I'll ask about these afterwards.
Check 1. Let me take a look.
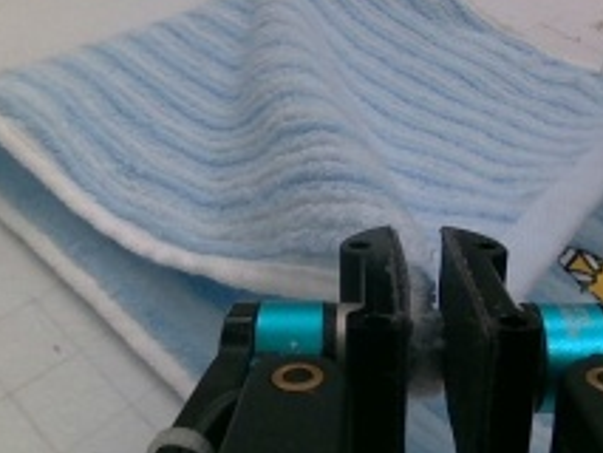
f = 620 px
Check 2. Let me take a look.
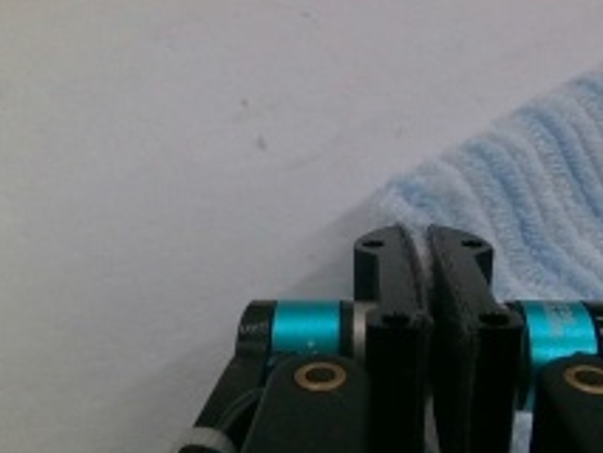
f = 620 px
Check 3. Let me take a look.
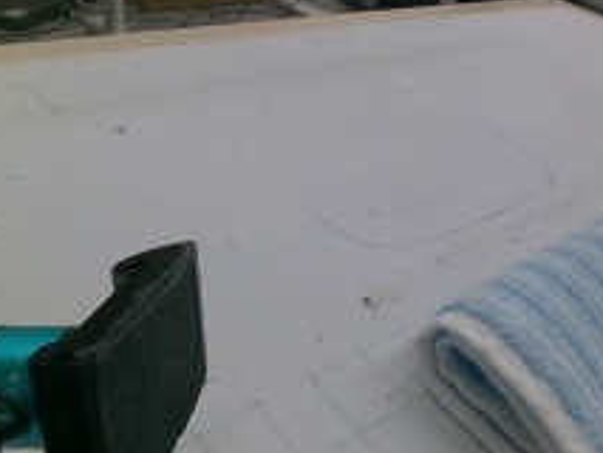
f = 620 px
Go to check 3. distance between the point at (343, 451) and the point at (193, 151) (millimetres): 171
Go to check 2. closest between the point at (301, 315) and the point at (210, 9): point at (301, 315)
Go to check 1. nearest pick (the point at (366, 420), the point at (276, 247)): point at (366, 420)
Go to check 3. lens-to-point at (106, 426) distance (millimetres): 69
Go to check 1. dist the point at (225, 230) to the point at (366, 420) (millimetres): 121
